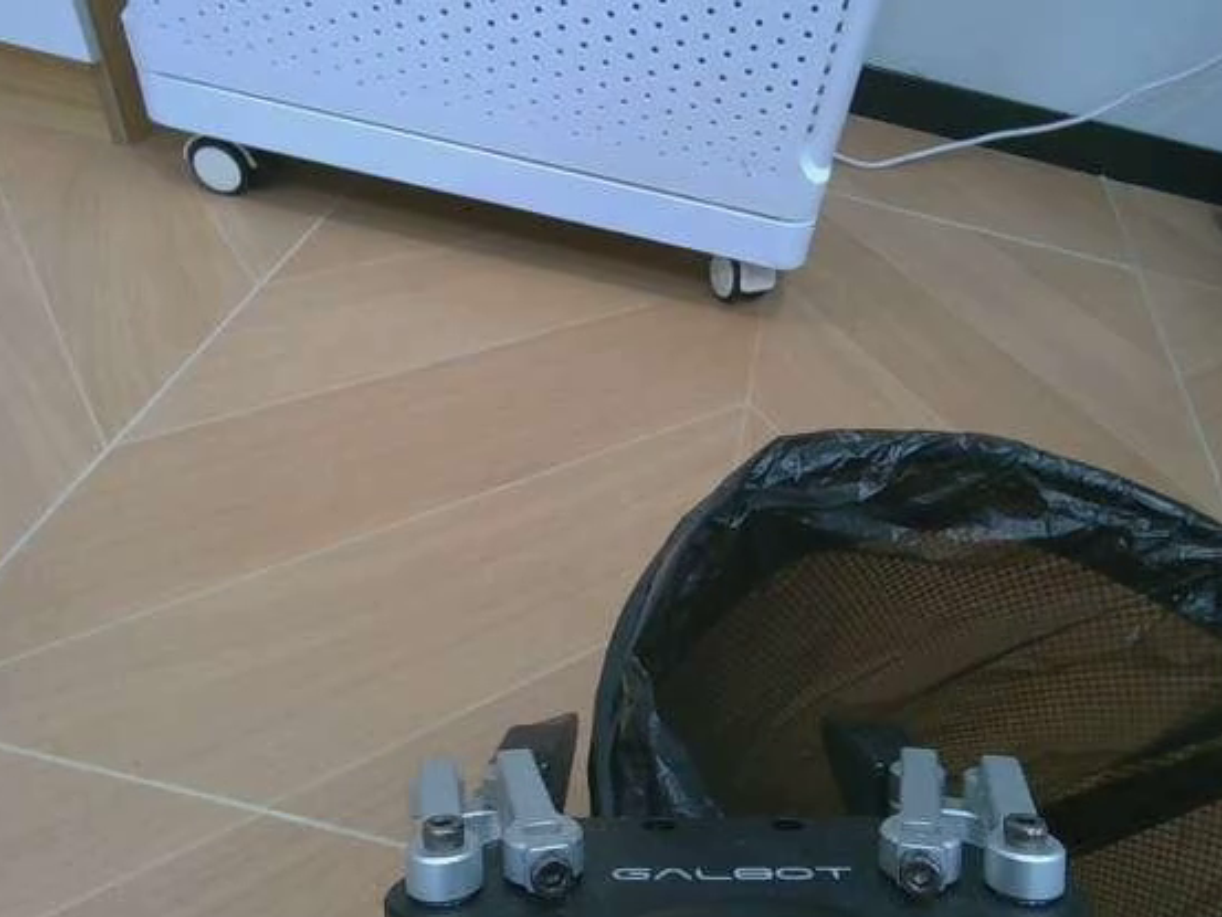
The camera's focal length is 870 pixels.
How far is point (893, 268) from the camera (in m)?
0.878
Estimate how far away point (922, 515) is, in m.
0.281
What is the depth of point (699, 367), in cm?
71.6
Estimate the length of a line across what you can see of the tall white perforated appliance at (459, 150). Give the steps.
Real size ~ 55.1 cm
Endpoints: (184, 150), (836, 150)
Size in pixels = 836 - 184 = 652 px
